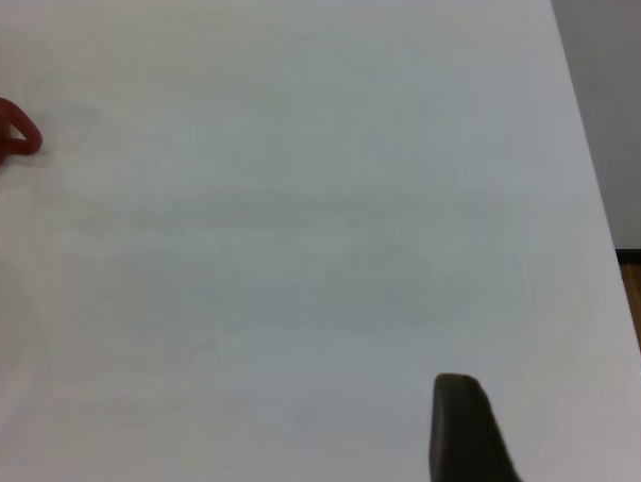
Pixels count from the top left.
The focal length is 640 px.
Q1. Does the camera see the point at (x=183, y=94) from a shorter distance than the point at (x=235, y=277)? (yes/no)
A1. no

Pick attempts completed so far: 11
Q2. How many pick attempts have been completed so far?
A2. 11 pick attempts

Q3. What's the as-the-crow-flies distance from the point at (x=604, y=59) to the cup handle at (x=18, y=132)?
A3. Best guess: 86.7 centimeters.

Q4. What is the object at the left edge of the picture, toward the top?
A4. It is a curved, dark red piece that looks like a handle, partly cut off by the edge of the picture.

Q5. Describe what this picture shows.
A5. A mostly bare, pale tabletop is seen from above, with a curved red object partly in view on the left and a dark, rounded finger-like shape reaching in from the bottom.

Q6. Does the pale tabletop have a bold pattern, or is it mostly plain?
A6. Mostly plain, with soft, faint shading

